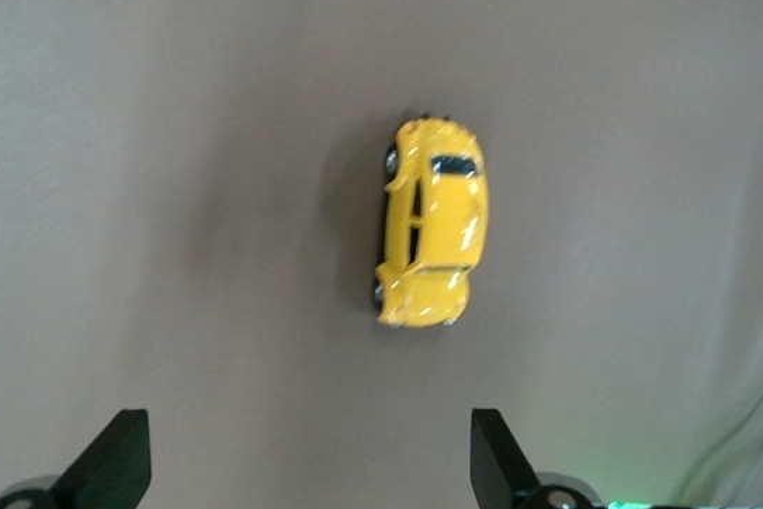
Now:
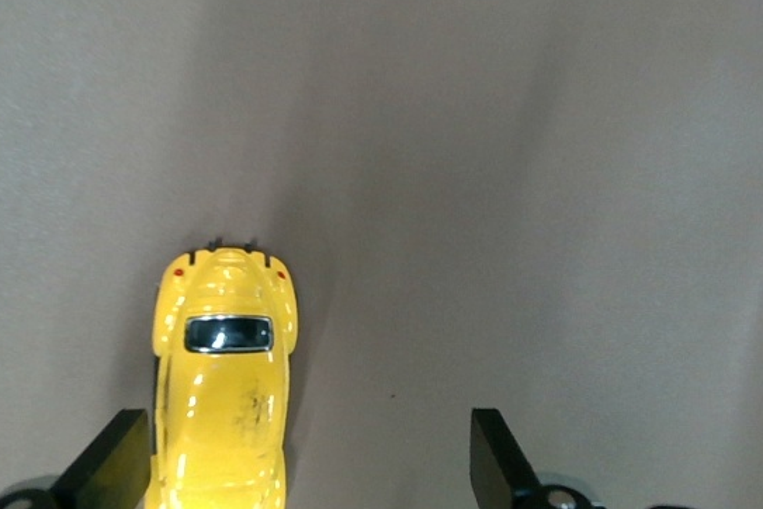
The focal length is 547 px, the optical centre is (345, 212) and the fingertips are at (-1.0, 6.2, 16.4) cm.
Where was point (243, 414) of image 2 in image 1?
[468, 214]
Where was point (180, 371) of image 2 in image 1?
[429, 187]
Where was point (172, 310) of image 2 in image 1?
[412, 153]
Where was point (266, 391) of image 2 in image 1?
[477, 203]
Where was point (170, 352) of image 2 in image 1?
[418, 176]
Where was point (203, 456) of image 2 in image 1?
[442, 242]
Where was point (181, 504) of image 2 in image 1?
[415, 280]
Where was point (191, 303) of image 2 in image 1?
[428, 147]
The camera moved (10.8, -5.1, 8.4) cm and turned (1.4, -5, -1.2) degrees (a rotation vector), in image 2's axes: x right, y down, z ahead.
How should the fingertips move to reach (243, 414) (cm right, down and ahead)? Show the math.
In image 1: (468, 214)
Lens distortion: small
With the camera's turn undone = (468, 214) rotated by (-1.4, 5, 1.2) degrees = (519, 231)
Parallax in x = 519 − 243 = 276 px
Pixels from centre = 519 − 345 = 174 px
Depth = (focal length × move right − pixels from centre × move ahead) / parallax = (547 × 10.8 − 174 × 8.4) / 276 = (5907.6 − 1461.6) / 276 = 4446 / 276 = 16.1 cm
Right of the camera = (x − centre x) × depth / focal length = (243 − 345) × 16.1 / 547 = -3.0 cm
Down from the camera = (y − centre y) × depth / focal length = (414 − 212) × 16.1 / 547 = 5.9 cm
Offset = (right, down, depth) − fingertips = (-3.0, 5.9, 16.1) − (-1.0, 6.2, 16.4) = (-2.0, -0.3, -0.3) cm
Between the fingers? yes
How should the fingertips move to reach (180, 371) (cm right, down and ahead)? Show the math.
In image 1: (429, 187)
Lens distortion: small
With the camera's turn undone = (429, 187) rotated by (-1.4, 5, 1.2) degrees = (479, 202)
Parallax in x = 479 − 180 = 299 px
Pixels from centre = 479 − 345 = 134 px
Depth = (focal length × move right − pixels from centre × move ahead) / parallax = (547 × 10.8 − 134 × 8.4) / 299 = (5907.6 − 1125.6) / 299 = 4782 / 299 = 16.0 cm
Right of the camera = (x − centre x) × depth / focal length = (180 − 345) × 16.0 / 547 = -4.8 cm
Down from the camera = (y − centre y) × depth / focal length = (371 − 212) × 16.0 / 547 = 4.7 cm
Offset = (right, down, depth) − fingertips = (-4.8, 4.7, 16.0) − (-1.0, 6.2, 16.4) = (-3.8, -1.5, -0.4) cm
Between the fingers? maybe
